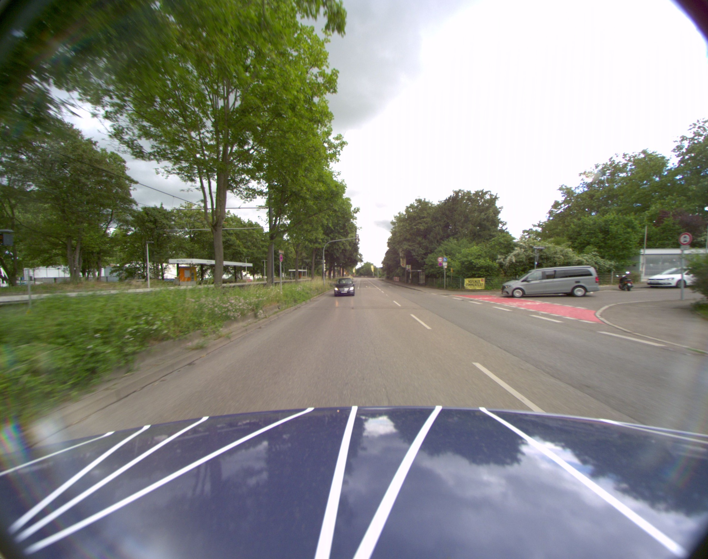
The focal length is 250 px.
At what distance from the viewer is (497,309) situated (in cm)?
1300

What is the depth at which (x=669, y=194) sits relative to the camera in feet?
112

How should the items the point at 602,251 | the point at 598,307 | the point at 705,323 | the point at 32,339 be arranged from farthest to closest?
the point at 602,251
the point at 598,307
the point at 705,323
the point at 32,339

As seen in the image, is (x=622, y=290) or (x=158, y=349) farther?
(x=622, y=290)

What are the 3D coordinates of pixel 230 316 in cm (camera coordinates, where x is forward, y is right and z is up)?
(736, -369, -101)

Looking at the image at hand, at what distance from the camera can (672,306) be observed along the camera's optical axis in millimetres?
11265

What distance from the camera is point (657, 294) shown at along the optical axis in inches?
624

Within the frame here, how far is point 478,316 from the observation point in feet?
35.8

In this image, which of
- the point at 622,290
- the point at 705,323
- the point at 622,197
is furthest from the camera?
the point at 622,197

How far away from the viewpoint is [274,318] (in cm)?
1016

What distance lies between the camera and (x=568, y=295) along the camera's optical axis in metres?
15.8

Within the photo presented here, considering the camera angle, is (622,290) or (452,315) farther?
(622,290)

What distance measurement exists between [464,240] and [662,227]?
17.2 m

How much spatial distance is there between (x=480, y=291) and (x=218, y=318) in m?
21.8

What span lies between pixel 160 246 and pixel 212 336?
27495 mm

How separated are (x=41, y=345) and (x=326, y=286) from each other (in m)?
26.1

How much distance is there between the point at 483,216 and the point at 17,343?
40.2m

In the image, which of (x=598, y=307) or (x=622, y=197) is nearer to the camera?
(x=598, y=307)

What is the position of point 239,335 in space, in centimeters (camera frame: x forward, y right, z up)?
(707, -329, -152)

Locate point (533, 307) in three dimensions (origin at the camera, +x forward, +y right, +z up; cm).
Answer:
(1343, 962, -137)

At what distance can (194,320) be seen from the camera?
20.5 ft

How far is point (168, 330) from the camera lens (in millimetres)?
5251

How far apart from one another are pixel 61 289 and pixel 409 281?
44.9 m
